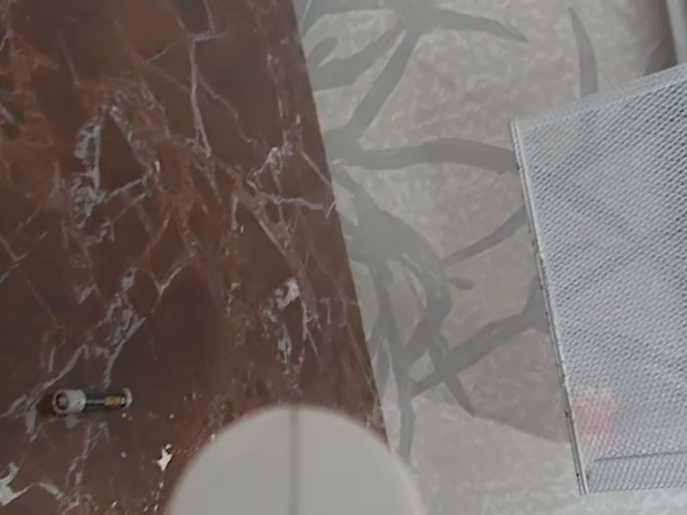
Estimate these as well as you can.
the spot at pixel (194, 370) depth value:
0.386 m.
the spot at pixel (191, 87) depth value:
0.468 m.
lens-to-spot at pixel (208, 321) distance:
0.415 m.
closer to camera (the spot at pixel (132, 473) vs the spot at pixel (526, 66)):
The spot at pixel (132, 473).
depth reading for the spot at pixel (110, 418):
0.306 m.
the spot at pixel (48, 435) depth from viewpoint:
0.266 m.
